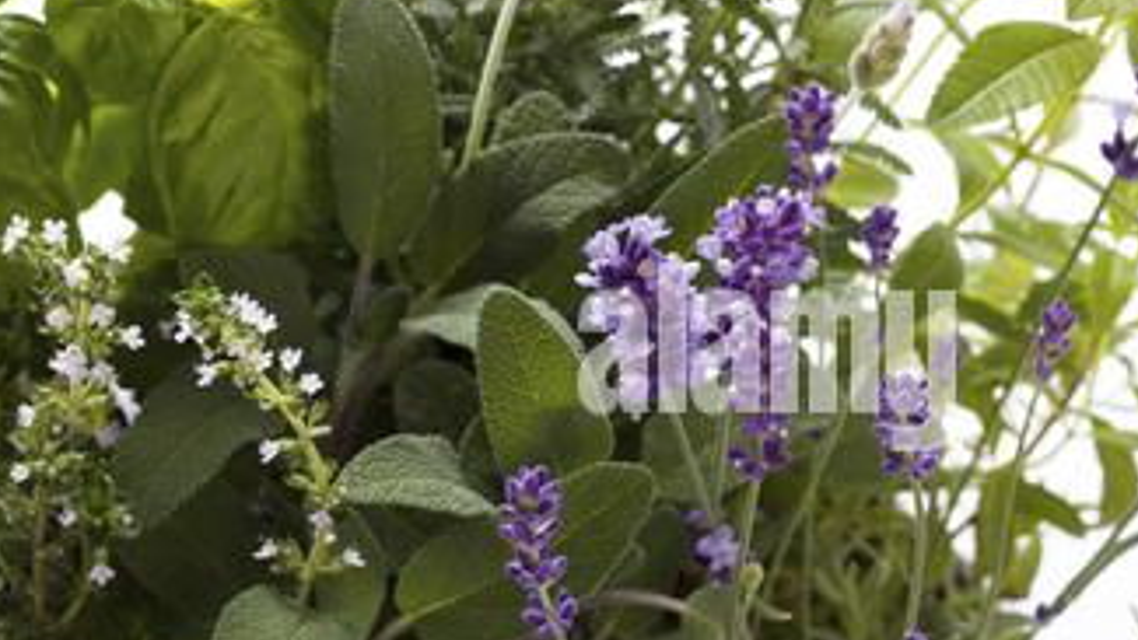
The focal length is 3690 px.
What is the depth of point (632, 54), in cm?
81.0
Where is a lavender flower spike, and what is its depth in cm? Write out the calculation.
Pixel: (537, 550)
Edges: (526, 466), (547, 638)
Apparent span = sqrt((547 - 526)**2 + (638 - 466)**2) = 173 px
Real span ~ 3.1 cm
Distance = focal length * real span / apparent span = 3690 * 3.1 / 173 = 66.1 cm
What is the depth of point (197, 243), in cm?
77.8
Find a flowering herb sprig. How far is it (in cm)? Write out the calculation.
Pixel: (278, 396)
Edges: (204, 278), (337, 568)
Apparent span = sqrt((337 - 204)**2 + (568 - 278)**2) = 319 px
Real span ~ 6.0 cm
Distance = focal length * real span / apparent span = 3690 * 6.0 / 319 = 69.4 cm
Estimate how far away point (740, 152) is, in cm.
74.0
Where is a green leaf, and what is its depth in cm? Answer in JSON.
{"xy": [379, 120], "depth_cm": 74.7}
